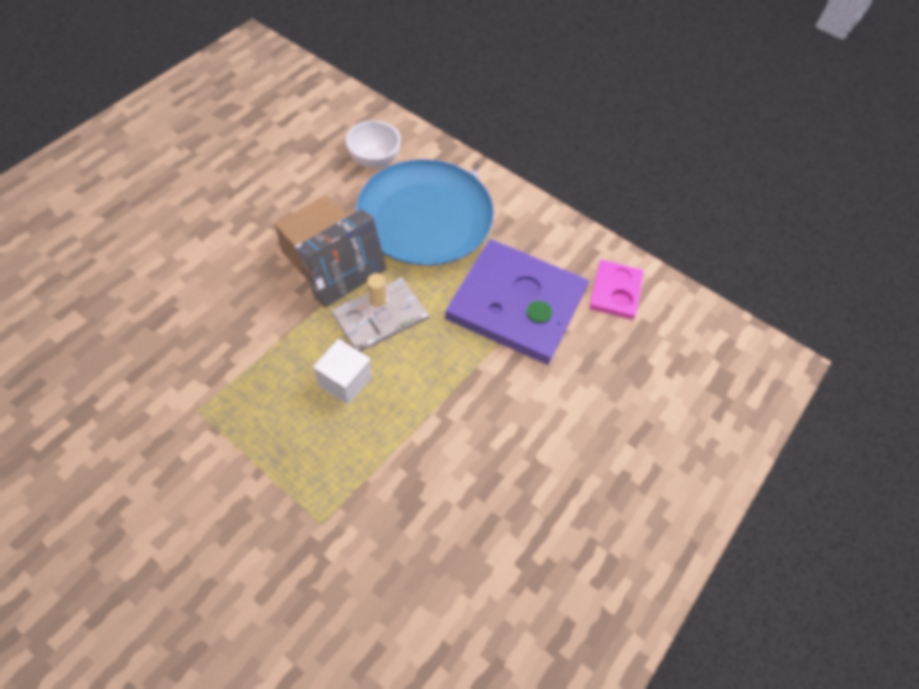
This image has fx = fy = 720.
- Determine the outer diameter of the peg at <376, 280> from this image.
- approximately 23 millimetres
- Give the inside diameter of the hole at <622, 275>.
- approximately 26 millimetres
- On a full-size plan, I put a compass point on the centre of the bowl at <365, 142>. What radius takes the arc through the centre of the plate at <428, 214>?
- approximately 153 millimetres
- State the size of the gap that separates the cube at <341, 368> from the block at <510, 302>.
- approximately 135 millimetres
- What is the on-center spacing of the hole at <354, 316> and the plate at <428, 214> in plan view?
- approximately 207 millimetres
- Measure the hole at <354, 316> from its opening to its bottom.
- approximately 7 millimetres
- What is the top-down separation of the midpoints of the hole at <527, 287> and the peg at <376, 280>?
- approximately 209 millimetres
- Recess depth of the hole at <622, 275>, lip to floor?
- approximately 5 millimetres
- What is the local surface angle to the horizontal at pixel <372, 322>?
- approximately 1 degree
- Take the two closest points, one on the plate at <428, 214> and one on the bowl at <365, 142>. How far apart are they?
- approximately 9 millimetres
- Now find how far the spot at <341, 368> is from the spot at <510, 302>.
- approximately 255 millimetres
